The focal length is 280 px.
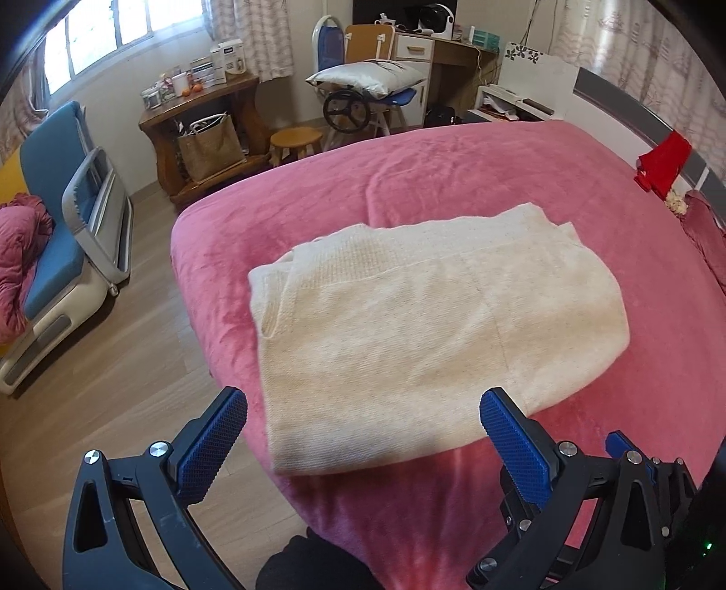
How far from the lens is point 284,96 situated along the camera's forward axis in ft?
4.36

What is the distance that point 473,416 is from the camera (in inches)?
8.99

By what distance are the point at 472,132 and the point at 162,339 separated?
3.860ft

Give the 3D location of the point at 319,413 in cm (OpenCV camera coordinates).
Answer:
(-3.9, 9.4, 23.5)

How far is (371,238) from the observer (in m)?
0.32

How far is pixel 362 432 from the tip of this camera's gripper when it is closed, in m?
0.12

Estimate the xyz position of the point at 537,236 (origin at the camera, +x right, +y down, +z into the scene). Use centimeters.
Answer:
(24.0, -9.8, 32.2)

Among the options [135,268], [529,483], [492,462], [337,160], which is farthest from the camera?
[135,268]

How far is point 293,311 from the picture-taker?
27.0 centimetres

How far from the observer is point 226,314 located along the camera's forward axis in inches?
12.24

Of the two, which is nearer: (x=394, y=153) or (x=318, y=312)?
(x=318, y=312)

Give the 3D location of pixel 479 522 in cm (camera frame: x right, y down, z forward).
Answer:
(10.9, 20.0, 18.8)

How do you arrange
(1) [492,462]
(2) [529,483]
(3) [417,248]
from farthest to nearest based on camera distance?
(3) [417,248], (1) [492,462], (2) [529,483]

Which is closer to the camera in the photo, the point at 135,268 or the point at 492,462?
the point at 492,462

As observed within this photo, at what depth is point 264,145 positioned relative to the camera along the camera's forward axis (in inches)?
43.42

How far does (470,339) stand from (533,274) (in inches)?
4.79

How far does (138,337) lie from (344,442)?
38.66 inches

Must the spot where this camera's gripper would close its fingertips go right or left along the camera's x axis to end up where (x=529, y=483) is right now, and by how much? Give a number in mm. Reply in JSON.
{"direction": "right", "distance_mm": 53}

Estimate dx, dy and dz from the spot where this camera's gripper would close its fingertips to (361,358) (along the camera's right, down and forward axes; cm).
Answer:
(-0.1, 1.2, 12.6)

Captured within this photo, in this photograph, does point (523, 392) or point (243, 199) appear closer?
point (523, 392)

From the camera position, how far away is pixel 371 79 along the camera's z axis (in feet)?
2.51

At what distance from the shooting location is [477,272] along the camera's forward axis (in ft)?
0.96

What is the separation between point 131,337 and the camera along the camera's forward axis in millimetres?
773

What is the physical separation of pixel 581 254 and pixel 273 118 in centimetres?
182.0

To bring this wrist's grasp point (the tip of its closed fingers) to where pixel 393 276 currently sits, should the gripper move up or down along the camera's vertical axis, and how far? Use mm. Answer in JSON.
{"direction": "up", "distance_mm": 69}

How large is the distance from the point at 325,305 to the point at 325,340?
38 mm

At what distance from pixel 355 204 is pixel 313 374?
27.6 cm
